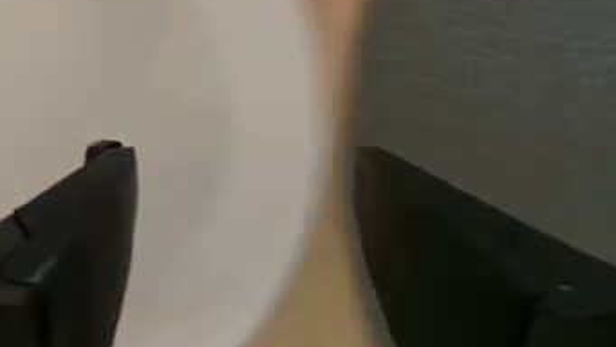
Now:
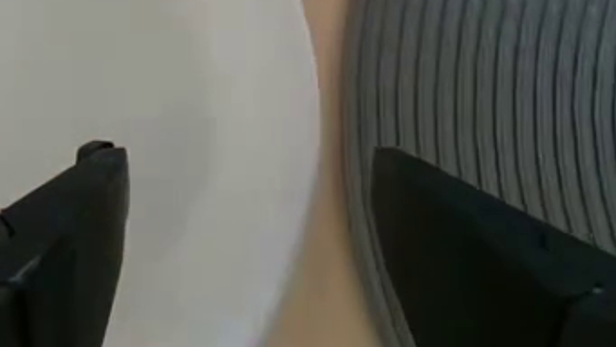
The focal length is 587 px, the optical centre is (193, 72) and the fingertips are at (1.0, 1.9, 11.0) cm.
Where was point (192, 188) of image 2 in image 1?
[206, 185]
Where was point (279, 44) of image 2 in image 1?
[289, 58]
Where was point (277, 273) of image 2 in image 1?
[282, 263]
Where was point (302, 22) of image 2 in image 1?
[312, 39]
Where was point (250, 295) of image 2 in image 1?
[257, 282]
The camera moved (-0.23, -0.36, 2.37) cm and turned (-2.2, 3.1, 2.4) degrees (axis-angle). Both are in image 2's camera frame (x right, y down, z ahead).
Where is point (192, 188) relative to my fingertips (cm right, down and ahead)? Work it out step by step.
Same point in image 1: (206, 185)
Lens distortion: small
Without the rotation = (206, 185) rotated by (2.2, -3.1, -2.4) degrees = (178, 162)
Shift in y = 162 - 188 = -26 px
Pixels from centre = 162 - 72 = 90 px
Depth = (focal length * move down - pixels from centre * move ahead) / shift = (587 * (-0.36) - 90 * 2.37) / (-26) = (-211.32 - 213.3) / (-26) = -424.62 / (-26) = 16.3 cm
Right of the camera = (x - centre x) * depth / focal length = (192 - 193) * 16.3 / 587 = 0.0 cm
Down from the camera = (y - centre y) * depth / focal length = (188 - 72) * 16.3 / 587 = 3.2 cm
Offset = (right, down, depth) - fingertips = (0.0, 3.2, 16.3) - (1.0, 1.9, 11.0) = (-1.0, 1.3, 5.3) cm
Is that point where the fingertips would close? no
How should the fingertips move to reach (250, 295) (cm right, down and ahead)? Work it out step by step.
Same point in image 1: (257, 282)
Lens distortion: small
Without the rotation = (257, 282) rotated by (2.2, -3.1, -2.4) degrees = (233, 254)
Shift in y = 254 - 295 = -41 px
Pixels from centre = 254 - 72 = 182 px
Depth = (focal length * move down - pixels from centre * move ahead) / shift = (587 * (-0.36) - 182 * 2.37) / (-41) = (-211.32 - 431.34) / (-41) = -642.66 / (-41) = 15.7 cm
Right of the camera = (x - centre x) * depth / focal length = (250 - 193) * 15.7 / 587 = 1.5 cm
Down from the camera = (y - centre y) * depth / focal length = (295 - 72) * 15.7 / 587 = 6.0 cm
Offset = (right, down, depth) - fingertips = (1.5, 6.0, 15.7) - (1.0, 1.9, 11.0) = (0.5, 4.1, 4.7) cm
Is that point where the fingertips would close? no
